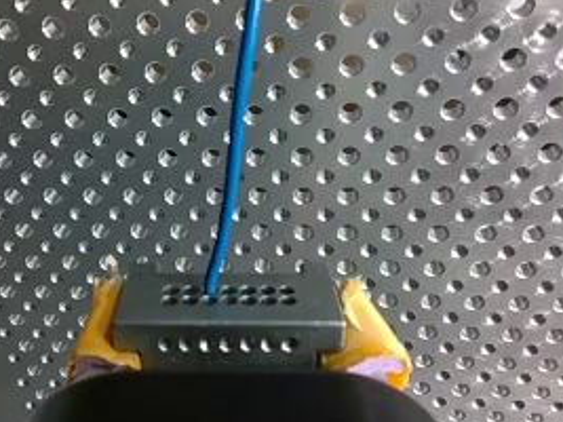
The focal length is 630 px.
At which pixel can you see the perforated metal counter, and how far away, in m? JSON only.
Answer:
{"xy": [458, 155], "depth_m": 0.275}

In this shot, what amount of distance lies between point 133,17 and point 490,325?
0.728 feet

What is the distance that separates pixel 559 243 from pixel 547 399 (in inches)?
3.97

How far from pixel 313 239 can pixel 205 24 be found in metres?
0.111

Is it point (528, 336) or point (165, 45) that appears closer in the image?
point (165, 45)

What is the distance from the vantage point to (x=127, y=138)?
0.279 m

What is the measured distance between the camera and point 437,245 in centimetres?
30.0

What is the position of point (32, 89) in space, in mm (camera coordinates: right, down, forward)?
(-108, -53, 268)

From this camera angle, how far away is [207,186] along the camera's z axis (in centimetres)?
29.0

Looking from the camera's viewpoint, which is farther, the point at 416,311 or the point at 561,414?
the point at 561,414

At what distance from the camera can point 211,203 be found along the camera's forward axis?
0.295m

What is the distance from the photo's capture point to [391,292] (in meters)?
0.317

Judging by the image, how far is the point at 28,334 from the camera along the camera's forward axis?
0.349 m

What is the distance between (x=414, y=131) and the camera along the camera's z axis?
27.0 cm

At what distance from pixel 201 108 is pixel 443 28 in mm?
101

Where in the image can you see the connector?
(226, 313)

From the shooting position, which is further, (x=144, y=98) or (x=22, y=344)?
(x=22, y=344)

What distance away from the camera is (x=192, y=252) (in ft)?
1.018

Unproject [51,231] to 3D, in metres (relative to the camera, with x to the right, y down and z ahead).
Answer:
(-0.115, 0.010, 0.308)
